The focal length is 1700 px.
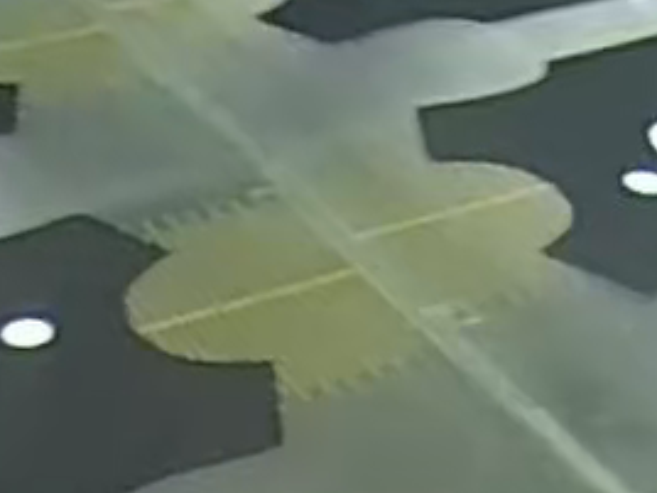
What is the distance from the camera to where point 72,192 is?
55.69 inches

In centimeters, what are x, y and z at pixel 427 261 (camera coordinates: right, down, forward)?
(8.1, 1.2, 138.6)

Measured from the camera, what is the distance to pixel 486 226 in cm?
138.4

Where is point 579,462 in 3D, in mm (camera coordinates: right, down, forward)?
(172, 147, 1156)

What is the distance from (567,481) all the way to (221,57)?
67.2 centimetres

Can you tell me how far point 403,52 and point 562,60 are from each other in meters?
0.15

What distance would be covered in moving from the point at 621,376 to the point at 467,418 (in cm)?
20.9

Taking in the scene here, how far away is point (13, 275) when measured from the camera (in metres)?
1.30

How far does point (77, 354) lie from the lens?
120.1cm

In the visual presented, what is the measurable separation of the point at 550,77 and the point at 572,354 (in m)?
0.37

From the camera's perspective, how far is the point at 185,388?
3.865 ft

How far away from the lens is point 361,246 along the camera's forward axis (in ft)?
4.45

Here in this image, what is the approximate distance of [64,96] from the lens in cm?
157.8

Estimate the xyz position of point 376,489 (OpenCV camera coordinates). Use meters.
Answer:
(0.032, 0.164, 1.141)

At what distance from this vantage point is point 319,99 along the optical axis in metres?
1.61

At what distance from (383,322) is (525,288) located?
7.24 inches

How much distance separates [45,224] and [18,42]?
336 mm

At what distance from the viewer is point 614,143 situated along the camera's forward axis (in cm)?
154.3
